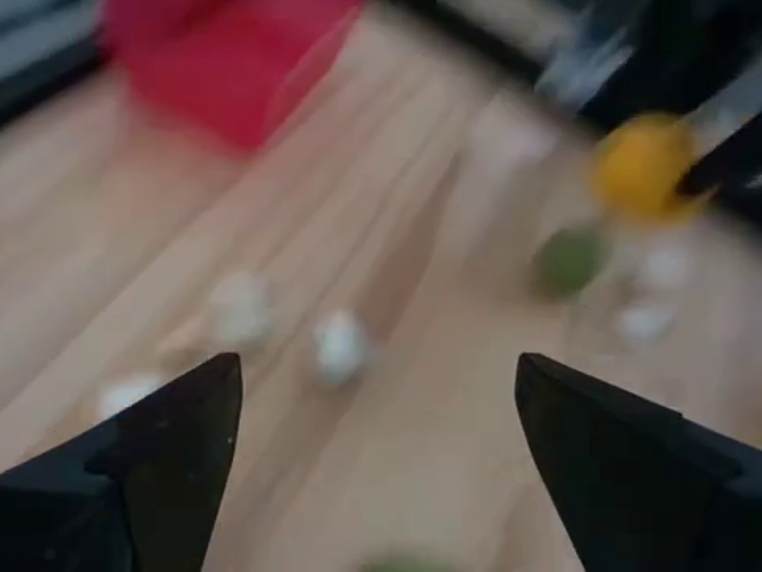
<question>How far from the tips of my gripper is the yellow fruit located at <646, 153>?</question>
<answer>It measures 23.4 cm.</answer>
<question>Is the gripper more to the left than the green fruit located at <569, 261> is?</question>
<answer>Yes</answer>
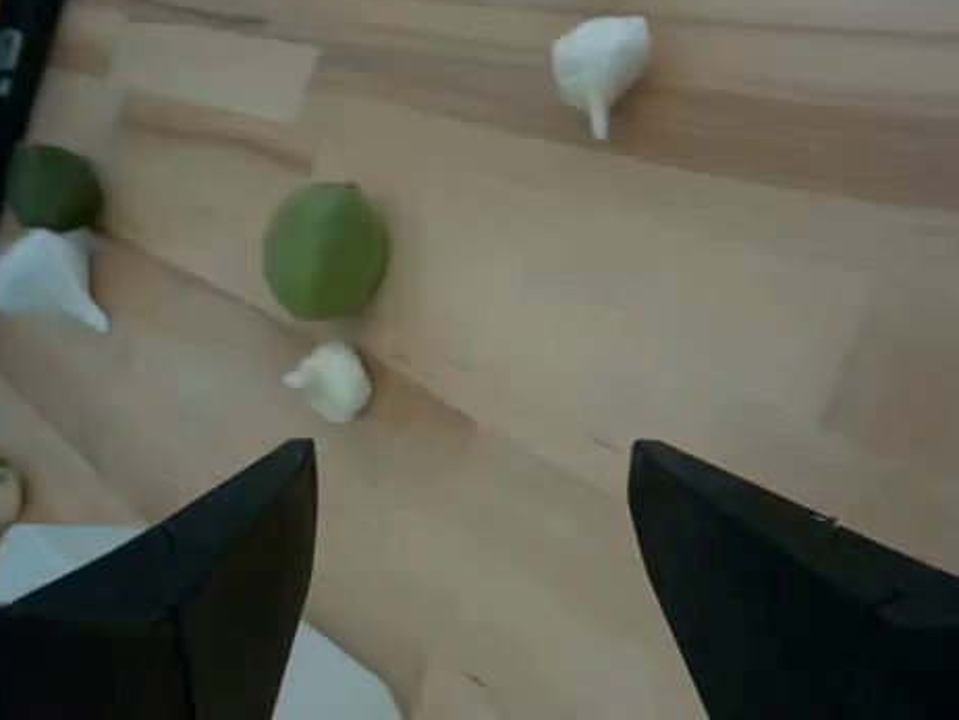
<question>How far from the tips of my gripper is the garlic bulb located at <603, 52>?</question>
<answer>It measures 17.0 cm.</answer>
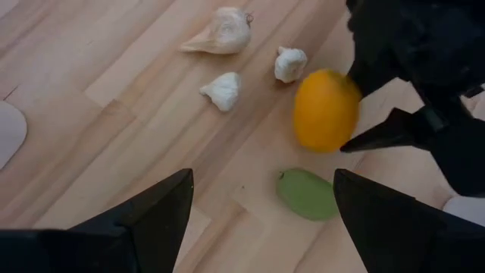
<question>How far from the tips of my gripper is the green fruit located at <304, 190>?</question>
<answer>It measures 11.5 cm.</answer>
